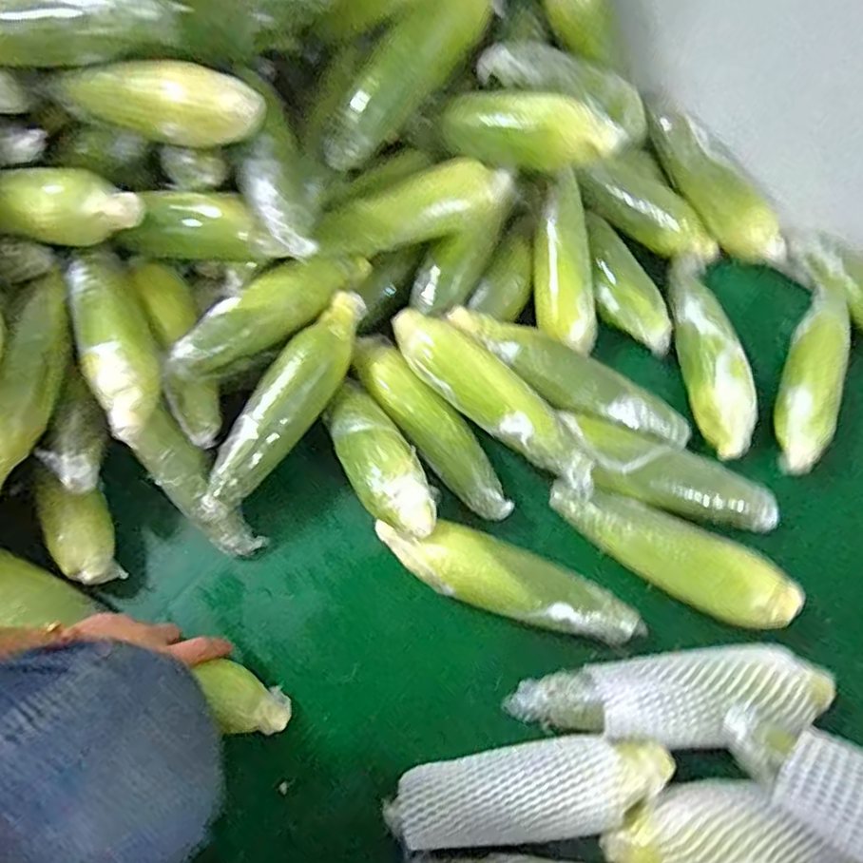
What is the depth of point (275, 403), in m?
0.60
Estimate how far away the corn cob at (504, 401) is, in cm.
61.4
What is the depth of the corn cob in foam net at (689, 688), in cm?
54.9
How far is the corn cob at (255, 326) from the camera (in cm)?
63.3
